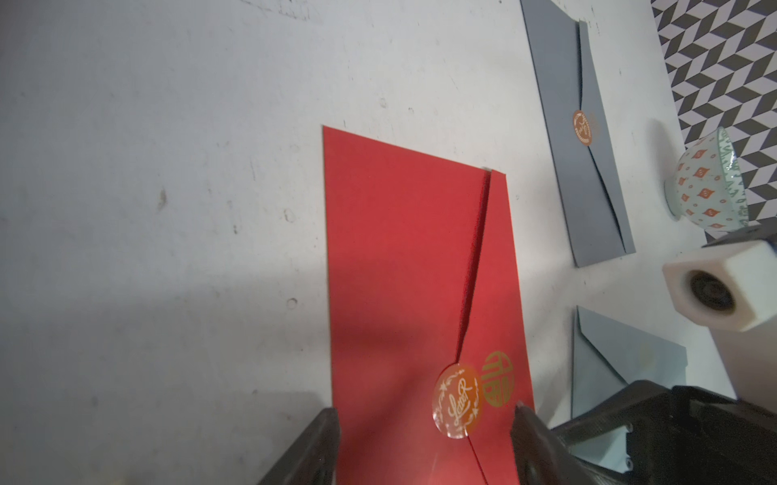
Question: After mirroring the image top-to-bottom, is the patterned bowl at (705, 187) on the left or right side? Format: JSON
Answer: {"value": "right"}

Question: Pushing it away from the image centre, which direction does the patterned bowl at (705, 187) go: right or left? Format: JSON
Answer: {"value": "right"}

